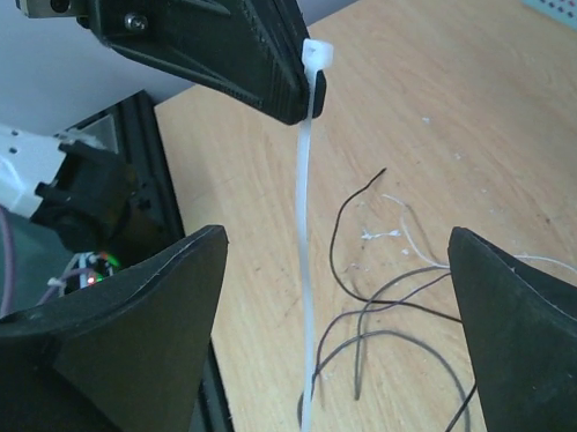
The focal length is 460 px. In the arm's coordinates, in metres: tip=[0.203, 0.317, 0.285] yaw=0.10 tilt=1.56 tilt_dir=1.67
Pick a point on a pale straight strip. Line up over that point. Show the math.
Pale straight strip: pixel (316, 52)
Going straight down, the gripper lands at: (446, 415)
Error right in the picture ≈ 0.011 m (measured parallel to the ground, though from here the point appears left of the landing spot)
Error up in the picture ≈ 0.028 m
Picture right, in the arm's axes = (cos(yaw), sin(yaw)) = (cos(0.10), sin(0.10)) = (0.995, 0.100)
Picture up, in the arm's axes = (-sin(yaw), cos(yaw)) = (-0.100, 0.995)
Move = error right × picture right + error up × picture up = 0.011 × (0.995, 0.100) + 0.028 × (-0.100, 0.995) = (0.008, 0.029) m
Target = tip + move = (0.203, 0.317) + (0.008, 0.029) = (0.211, 0.346) m
Distance to move = √(0.008² + 0.029²) = 0.030 m
Already lined up (within 0.02 m)? 0.030 ≥ 0.02, so no
